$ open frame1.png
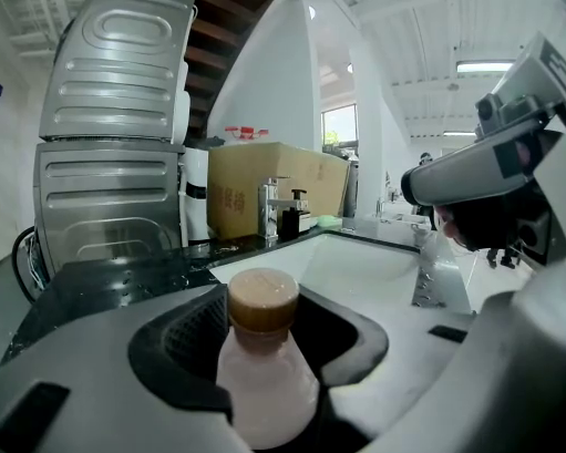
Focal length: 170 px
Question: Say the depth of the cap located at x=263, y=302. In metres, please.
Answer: Its depth is about 0.08 m.

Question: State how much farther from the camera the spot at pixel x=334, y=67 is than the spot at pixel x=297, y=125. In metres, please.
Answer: by 1.32 m

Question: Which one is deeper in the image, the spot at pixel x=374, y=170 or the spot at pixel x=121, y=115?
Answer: The spot at pixel x=374, y=170, I'd say.

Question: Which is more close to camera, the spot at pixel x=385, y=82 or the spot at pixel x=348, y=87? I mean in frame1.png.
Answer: The spot at pixel x=385, y=82 is the nearer one.

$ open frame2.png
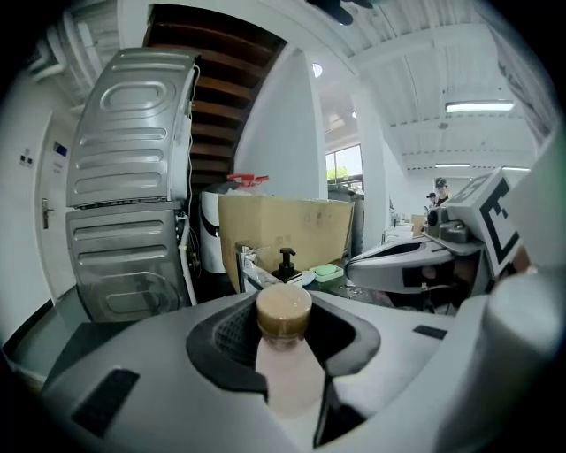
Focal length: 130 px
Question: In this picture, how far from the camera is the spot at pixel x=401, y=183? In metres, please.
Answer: 3.44 m, roughly.

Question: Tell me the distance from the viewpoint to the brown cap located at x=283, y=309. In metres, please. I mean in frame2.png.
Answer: Its depth is about 0.07 m.

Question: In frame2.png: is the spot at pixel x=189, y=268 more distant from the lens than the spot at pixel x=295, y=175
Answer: No.

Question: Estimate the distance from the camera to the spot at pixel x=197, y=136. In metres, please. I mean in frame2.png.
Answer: Roughly 1.28 m from the viewpoint.

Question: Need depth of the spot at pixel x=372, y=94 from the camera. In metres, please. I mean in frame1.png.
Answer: Close to 1.29 m.

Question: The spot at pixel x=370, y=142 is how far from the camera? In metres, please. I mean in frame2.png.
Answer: Roughly 1.17 m from the viewpoint.

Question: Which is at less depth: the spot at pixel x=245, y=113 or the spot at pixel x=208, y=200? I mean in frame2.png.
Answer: The nearer one is the spot at pixel x=208, y=200.

